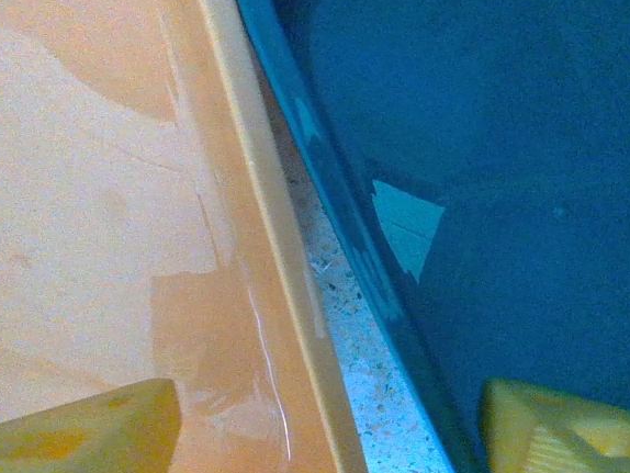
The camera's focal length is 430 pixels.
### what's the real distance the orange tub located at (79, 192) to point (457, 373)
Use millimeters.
about 135 mm

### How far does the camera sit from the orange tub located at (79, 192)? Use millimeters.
about 131 mm

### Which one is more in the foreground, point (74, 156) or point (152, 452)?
point (152, 452)

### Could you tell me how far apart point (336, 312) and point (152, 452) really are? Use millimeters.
about 75 mm

